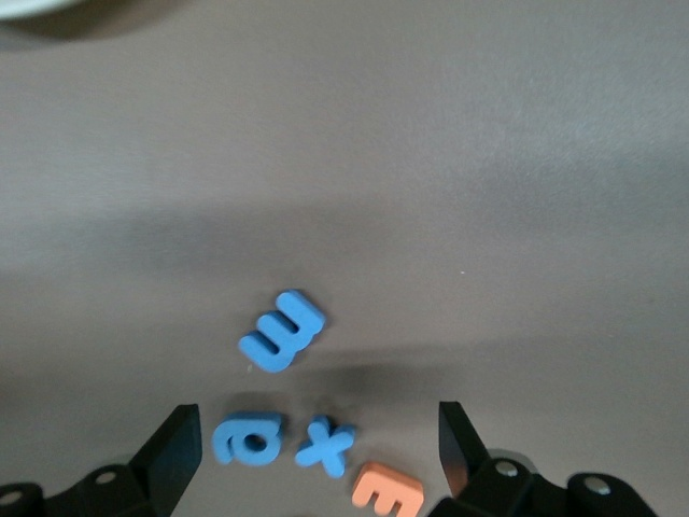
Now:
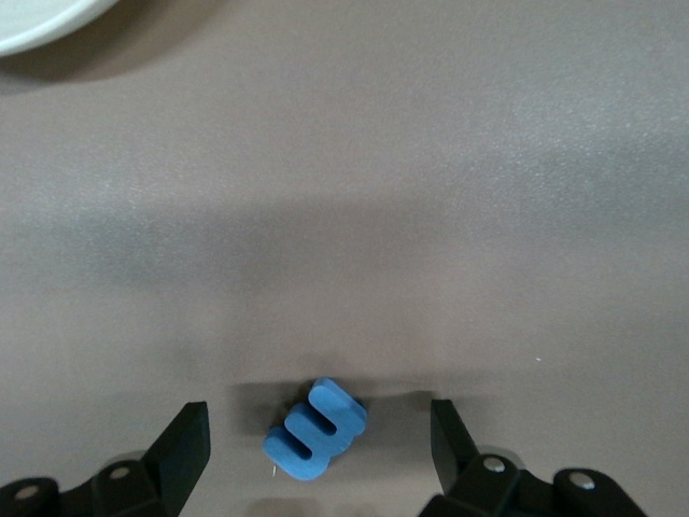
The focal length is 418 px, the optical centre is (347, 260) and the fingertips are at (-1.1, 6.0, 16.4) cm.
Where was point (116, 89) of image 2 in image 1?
[122, 48]
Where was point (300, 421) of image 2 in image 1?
[270, 323]
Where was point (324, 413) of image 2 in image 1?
[290, 316]
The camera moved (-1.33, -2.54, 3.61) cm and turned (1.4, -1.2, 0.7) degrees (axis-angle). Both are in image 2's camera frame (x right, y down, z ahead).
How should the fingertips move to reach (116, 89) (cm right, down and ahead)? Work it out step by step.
Same point in image 1: (122, 48)
Lens distortion: small
Corrected for the turn = (122, 48) rotated by (-1.4, 1.2, -0.7) degrees = (133, 66)
Disparity in y = 66 − 89 = -23 px
Pixels from centre = 66 − 260 = -194 px
Depth = (focal length × move down − pixels from centre × move ahead) / disparity = (418 × (-2.54) − (-194) × 3.61) / (-23) = (-1061.72 − (-700.34)) / (-23) = -361.38 / (-23) = 15.7 cm
Right of the camera = (x − centre x) × depth / focal length = (116 − 347) × 15.7 / 418 = -8.7 cm
Down from the camera = (y − centre y) × depth / focal length = (89 − 260) × 15.7 / 418 = -6.4 cm
Offset = (right, down, depth) − fingertips = (-8.7, -6.4, 15.7) − (-1.1, 6.0, 16.4) = (-7.6, -12.4, -0.7) cm
Between the fingers? no
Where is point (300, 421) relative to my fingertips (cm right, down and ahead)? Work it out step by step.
Same point in image 1: (270, 323)
Lens distortion: small
Corrected for the turn = (270, 323) rotated by (-1.4, 1.2, -0.7) degrees = (280, 334)
Disparity in y = 334 − 421 = -87 px
Pixels from centre = 334 − 260 = 74 px
Depth = (focal length × move down − pixels from centre × move ahead) / disparity = (418 × (-2.54) − 74 × 3.61) / (-87) = (-1061.72 − 267.14) / (-87) = -1328.86 / (-87) = 15.3 cm
Right of the camera = (x − centre x) × depth / focal length = (300 − 347) × 15.3 / 418 = -1.7 cm
Down from the camera = (y − centre y) × depth / focal length = (421 − 260) × 15.3 / 418 = 5.9 cm
Offset = (right, down, depth) − fingertips = (-1.7, 5.9, 15.3) − (-1.1, 6.0, 16.4) = (-0.6, -0.1, -1.1) cm
Between the fingers? yes
